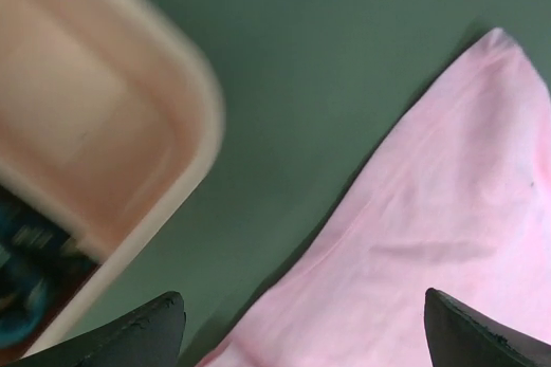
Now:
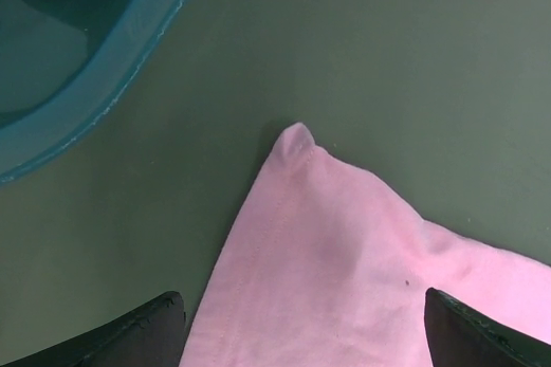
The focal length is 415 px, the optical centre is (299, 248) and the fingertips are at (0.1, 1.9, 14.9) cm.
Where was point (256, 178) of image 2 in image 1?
[456, 58]
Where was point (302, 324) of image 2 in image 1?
[448, 187]
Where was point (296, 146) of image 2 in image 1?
[503, 41]
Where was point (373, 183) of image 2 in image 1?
[544, 93]
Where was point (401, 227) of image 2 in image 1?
[542, 140]
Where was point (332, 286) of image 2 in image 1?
[481, 164]
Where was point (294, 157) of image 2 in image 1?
[498, 49]
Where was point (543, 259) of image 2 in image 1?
out of view
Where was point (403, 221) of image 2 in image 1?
[546, 135]
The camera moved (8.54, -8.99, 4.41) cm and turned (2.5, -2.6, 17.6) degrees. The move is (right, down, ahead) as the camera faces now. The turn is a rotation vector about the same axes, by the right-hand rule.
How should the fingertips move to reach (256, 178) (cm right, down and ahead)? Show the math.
Match in image 1: (456, 58)
Lens distortion: small
Without the rotation = (456, 58) rotated by (-2.5, 2.6, -17.6) degrees = (412, 36)
Shift in x = 412 - 256 = 156 px
Pixels from centre = 412 - 299 = 113 px
Depth = (focal length * move right - pixels from centre * move ahead) / shift = (415 * 8.54 - 113 * 4.41) / 156 = (3544.1 - 498.33) / 156 = 3045.77 / 156 = 19.5 cm
Right of the camera = (x - centre x) * depth / focal length = (256 - 299) * 19.5 / 415 = -2.0 cm
Down from the camera = (y - centre y) * depth / focal length = (178 - 248) * 19.5 / 415 = -3.3 cm
Offset = (right, down, depth) - fingertips = (-2.0, -3.3, 19.5) - (0.1, 1.9, 14.9) = (-2.1, -5.2, 4.6) cm
Between the fingers? no
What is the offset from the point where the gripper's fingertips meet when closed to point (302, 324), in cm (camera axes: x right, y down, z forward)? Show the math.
Match in image 1: (448, 187)
Lens distortion: small
Without the rotation = (448, 187) rotated by (-2.5, 2.6, -17.6) degrees = (445, 159)
Shift in y = 159 - 324 = -165 px
Pixels from centre = 159 - 248 = -89 px
Depth = (focal length * move down - pixels from centre * move ahead) / shift = (415 * (-8.99) - (-89) * 4.41) / (-165) = (-3730.85 - (-392.49)) / (-165) = -3338.36 / (-165) = 20.2 cm
Right of the camera = (x - centre x) * depth / focal length = (302 - 299) * 20.2 / 415 = 0.1 cm
Down from the camera = (y - centre y) * depth / focal length = (324 - 248) * 20.2 / 415 = 3.7 cm
Offset = (right, down, depth) - fingertips = (0.1, 3.7, 20.2) - (0.1, 1.9, 14.9) = (0.0, 1.8, 5.3) cm
Between the fingers? no
